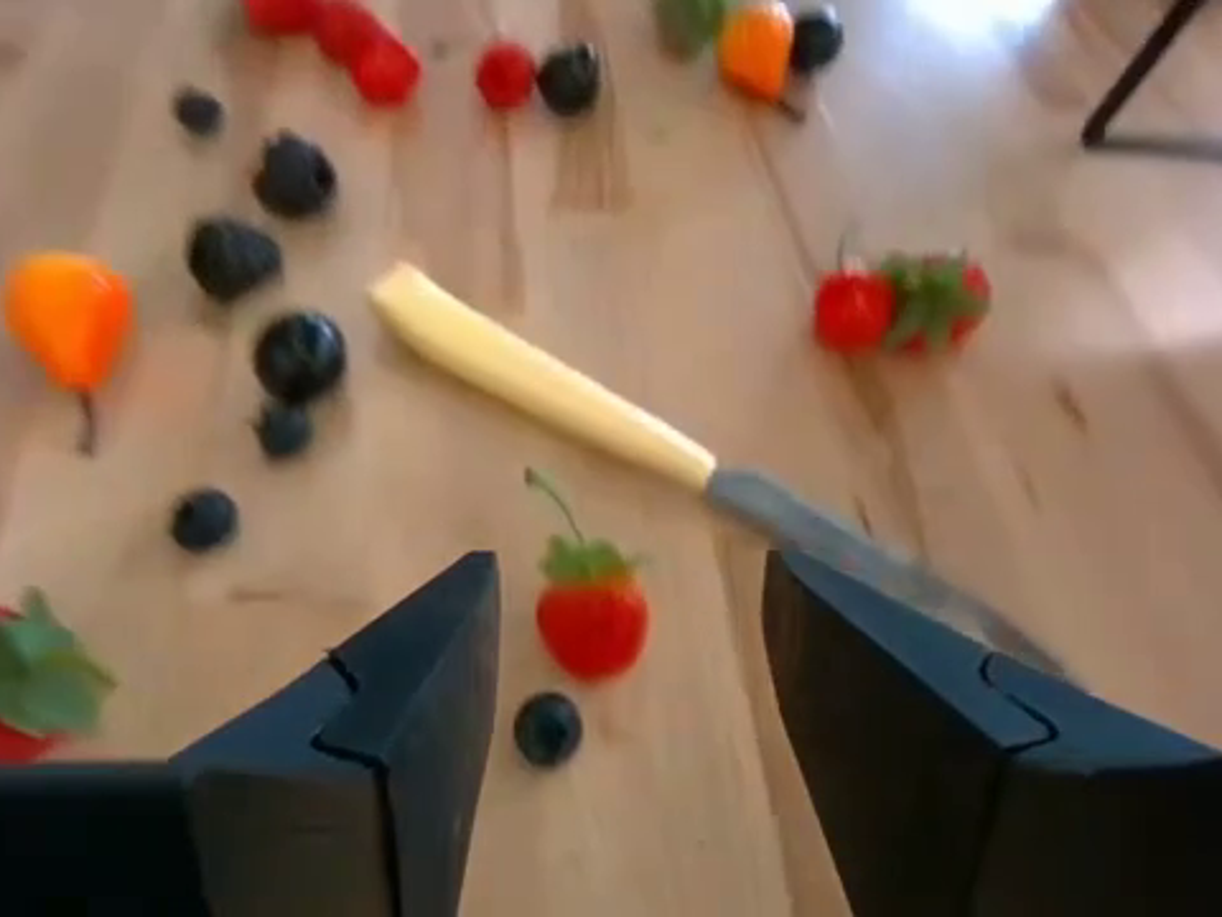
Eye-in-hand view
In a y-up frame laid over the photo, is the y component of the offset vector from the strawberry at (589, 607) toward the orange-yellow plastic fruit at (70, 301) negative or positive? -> Positive.
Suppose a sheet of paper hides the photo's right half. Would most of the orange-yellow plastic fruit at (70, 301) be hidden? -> No.
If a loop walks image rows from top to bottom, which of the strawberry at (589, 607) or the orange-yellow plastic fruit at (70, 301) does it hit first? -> The orange-yellow plastic fruit.
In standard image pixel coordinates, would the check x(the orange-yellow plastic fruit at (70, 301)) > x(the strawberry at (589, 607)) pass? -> No.
